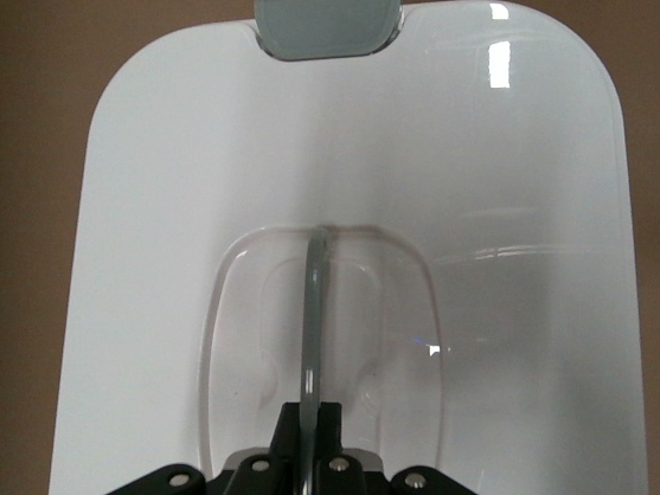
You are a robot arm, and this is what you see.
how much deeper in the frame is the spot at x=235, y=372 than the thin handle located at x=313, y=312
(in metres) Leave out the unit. 0.033
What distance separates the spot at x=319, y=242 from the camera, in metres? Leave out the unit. 0.200
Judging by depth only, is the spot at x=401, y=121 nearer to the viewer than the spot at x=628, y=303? no
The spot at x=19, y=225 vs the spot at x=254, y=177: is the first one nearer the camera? no
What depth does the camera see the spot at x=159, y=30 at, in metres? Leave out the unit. 0.403
